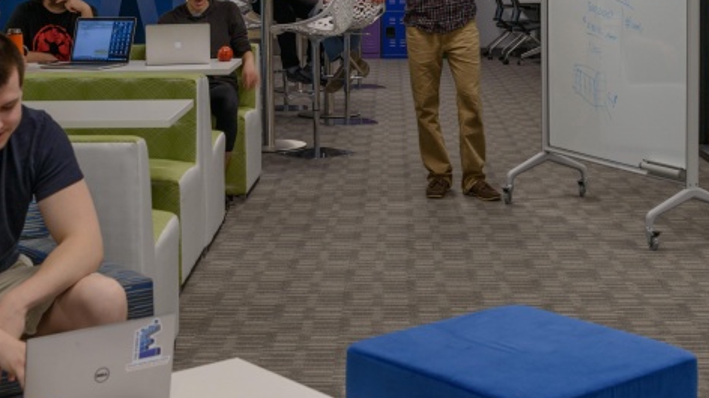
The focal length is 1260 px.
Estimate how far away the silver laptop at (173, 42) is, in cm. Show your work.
Edges: (145, 46), (210, 45)
True size ≈ 30.9 cm
Apparent size = √((210 − 145)² + (46 − 45)²) = 65 px
Depth = focal length × true size / apparent size = 1260 × 30.9 / 65 = 599.0 cm
